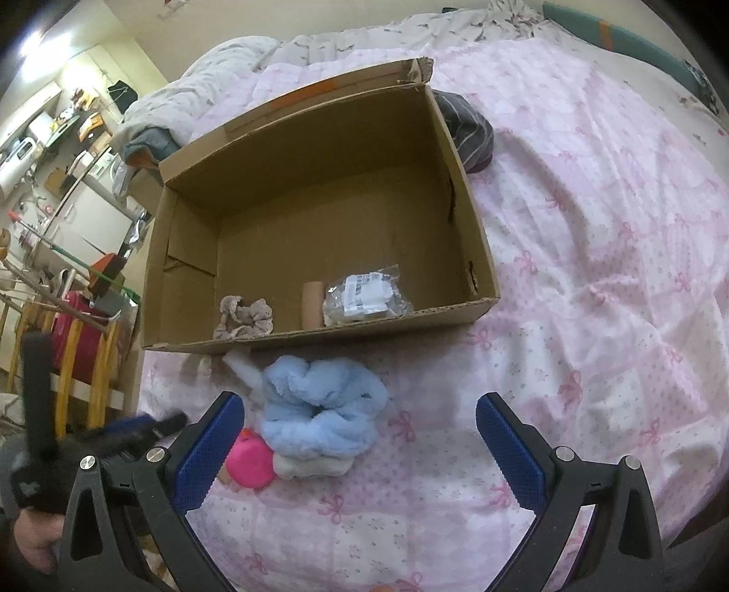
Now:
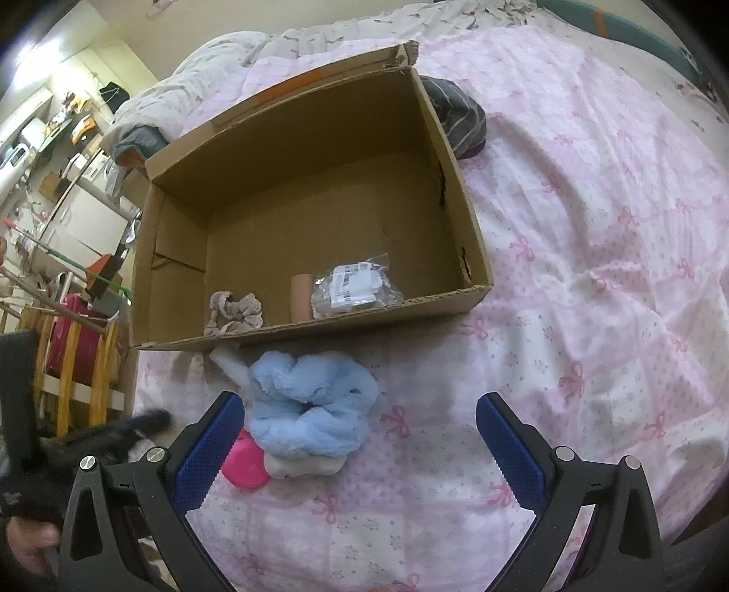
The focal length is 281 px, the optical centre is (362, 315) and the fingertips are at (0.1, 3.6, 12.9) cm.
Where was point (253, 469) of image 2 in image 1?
[258, 469]
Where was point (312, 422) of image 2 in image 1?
[324, 424]
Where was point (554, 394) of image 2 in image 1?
[554, 401]
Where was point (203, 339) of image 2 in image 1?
[217, 342]
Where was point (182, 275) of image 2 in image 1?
[194, 278]
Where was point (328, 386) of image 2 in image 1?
[340, 390]
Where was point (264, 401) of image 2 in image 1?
[276, 403]
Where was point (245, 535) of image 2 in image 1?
[251, 535]
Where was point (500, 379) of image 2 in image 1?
[502, 386]
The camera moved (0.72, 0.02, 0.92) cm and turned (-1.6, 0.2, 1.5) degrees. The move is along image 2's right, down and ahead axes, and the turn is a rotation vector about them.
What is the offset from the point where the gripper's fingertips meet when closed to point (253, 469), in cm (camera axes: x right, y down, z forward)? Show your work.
Match in image 1: (258, 469)
Lens distortion: too large to triangulate
Estimated depth ≈ 18.9 cm
Right of the camera ≈ -8.8 cm
Down from the camera ≈ 12.3 cm
From the fingertips = (right, down, depth) - fingertips = (-8.8, 12.3, 18.9) - (0.1, 3.6, 12.9) = (-8.9, 8.7, 6.0) cm
Would closing now pinch that exact spot? no
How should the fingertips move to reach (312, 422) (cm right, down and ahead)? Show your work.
Match in image 1: (324, 424)
Lens distortion: small
With the camera's turn undone = (324, 424) rotated by (1.6, -0.2, -1.5) degrees = (326, 416)
Disparity in x = 326 - 312 = 14 px
Pixels from centre = 326 - 362 = -36 px
Depth = (focal length · move right - pixels from centre · move ahead) / disparity = (281 · 0.72 - (-36) · 0.92) / 14 = (202.32 - (-33.12)) / 14 = 235.44 / 14 = 16.8 cm
Right of the camera ≈ -3.2 cm
Down from the camera ≈ 6.8 cm
From the fingertips = (right, down, depth) - fingertips = (-3.2, 6.8, 16.8) - (0.1, 3.6, 12.9) = (-3.3, 3.2, 3.9) cm
Would closing now pinch that exact spot? no
